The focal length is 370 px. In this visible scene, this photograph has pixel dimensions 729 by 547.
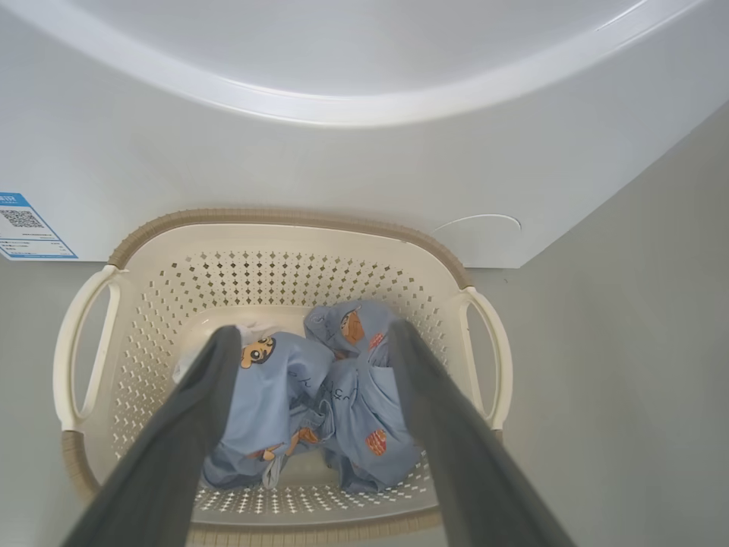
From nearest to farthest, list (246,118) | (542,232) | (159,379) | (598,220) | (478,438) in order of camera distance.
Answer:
(478,438), (246,118), (159,379), (542,232), (598,220)

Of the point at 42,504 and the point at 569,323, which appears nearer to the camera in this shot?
the point at 42,504

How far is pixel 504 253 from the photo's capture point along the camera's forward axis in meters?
0.436

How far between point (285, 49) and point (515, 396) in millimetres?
392

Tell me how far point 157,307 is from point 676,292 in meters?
0.654

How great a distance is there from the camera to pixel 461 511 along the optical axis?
6.7 cm

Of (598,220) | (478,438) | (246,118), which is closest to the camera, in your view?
(478,438)

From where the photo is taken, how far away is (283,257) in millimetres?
335

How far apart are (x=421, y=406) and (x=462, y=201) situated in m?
0.278

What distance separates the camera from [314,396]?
297 millimetres

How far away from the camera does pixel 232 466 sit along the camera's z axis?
258 millimetres

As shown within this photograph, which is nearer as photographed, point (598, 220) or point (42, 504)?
point (42, 504)

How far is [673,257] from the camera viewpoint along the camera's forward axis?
588 millimetres

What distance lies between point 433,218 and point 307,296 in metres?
0.146

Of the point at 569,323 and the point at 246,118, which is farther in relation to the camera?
the point at 569,323

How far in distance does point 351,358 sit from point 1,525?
29.9 centimetres

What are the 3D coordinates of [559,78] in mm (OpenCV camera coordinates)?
(117, -118, 233)

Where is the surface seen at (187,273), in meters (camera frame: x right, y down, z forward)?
(-0.152, 0.000, 0.309)

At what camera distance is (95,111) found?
198 mm

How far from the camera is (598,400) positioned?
1.445 feet

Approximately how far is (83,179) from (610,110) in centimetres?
36.5

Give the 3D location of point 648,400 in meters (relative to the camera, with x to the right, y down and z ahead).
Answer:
(0.324, 0.146, 0.458)

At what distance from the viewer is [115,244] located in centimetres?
31.3
